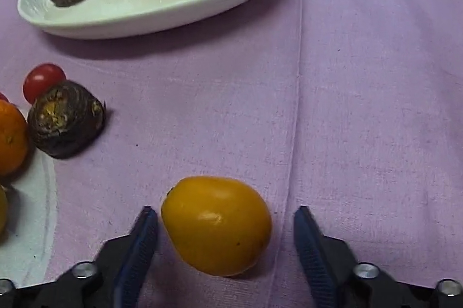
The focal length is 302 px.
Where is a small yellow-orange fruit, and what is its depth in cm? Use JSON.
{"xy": [217, 225], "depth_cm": 9.6}
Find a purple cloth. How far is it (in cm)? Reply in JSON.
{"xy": [396, 97], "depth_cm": 15.8}
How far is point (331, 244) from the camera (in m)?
0.090
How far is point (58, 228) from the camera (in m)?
0.127
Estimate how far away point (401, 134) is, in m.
0.144
